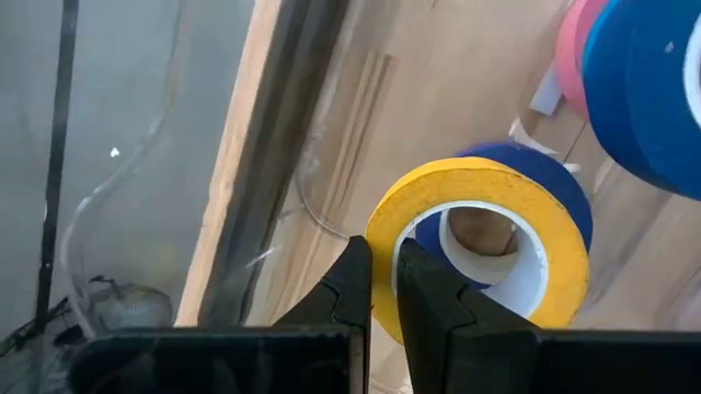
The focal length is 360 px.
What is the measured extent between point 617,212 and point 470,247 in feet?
0.228

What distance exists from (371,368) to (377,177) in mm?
112

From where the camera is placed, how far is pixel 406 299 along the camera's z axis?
3.57 inches

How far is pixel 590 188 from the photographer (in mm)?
153

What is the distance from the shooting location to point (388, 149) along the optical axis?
16.8 cm

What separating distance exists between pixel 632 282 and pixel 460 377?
147mm

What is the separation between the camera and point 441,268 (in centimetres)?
8.3

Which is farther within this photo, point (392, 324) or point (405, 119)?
point (405, 119)

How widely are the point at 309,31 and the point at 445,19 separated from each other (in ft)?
0.197

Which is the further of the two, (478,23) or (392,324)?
(478,23)

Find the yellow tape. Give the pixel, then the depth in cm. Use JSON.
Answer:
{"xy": [472, 246], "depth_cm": 14.9}

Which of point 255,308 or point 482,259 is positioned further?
point 255,308

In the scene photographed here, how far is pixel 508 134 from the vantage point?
152mm

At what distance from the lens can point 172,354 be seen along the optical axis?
1.34 inches

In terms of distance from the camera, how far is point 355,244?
0.100 m

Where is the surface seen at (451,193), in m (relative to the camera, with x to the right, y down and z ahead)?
(0.027, -0.002, 0.098)

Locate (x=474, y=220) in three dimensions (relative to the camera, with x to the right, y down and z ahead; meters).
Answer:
(0.051, 0.008, 0.149)

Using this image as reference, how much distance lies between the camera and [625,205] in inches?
6.06
